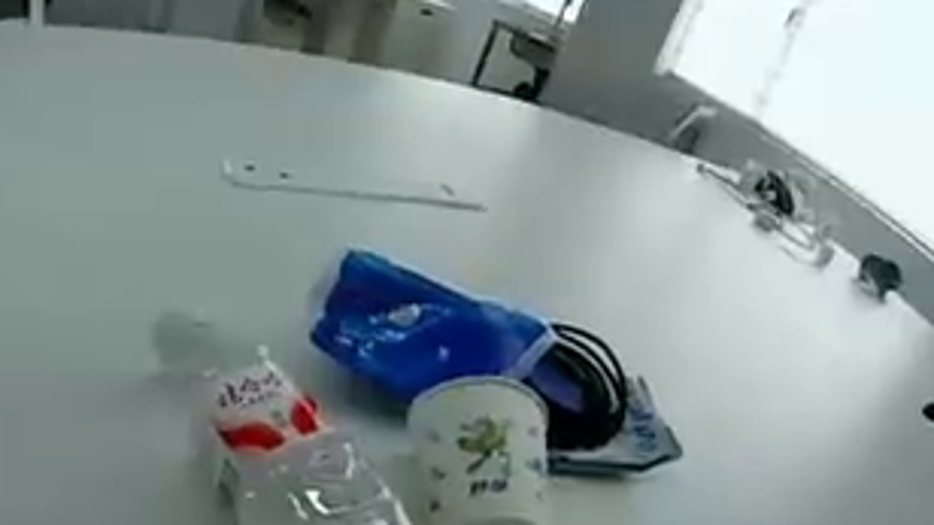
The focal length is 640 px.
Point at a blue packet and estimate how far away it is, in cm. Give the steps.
Location: (410, 335)
Endpoints: (322, 300), (519, 378)
Size in pixels = √((519 − 322)² + (378 − 300)²) = 212 px
Real size ≈ 12.2 cm
Distance = focal length × real size ÷ size in pixels = 640 × 12.2 ÷ 212 = 36.8 cm
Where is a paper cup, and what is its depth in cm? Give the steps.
Location: (480, 426)
Endpoints: (419, 479), (543, 473)
Size in pixels = √((543 − 419)² + (479 − 473)²) = 124 px
Real size ≈ 5.8 cm
Distance = focal length × real size ÷ size in pixels = 640 × 5.8 ÷ 124 = 29.9 cm
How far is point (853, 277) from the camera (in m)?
1.333
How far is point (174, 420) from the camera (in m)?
0.314
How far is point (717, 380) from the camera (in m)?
0.560
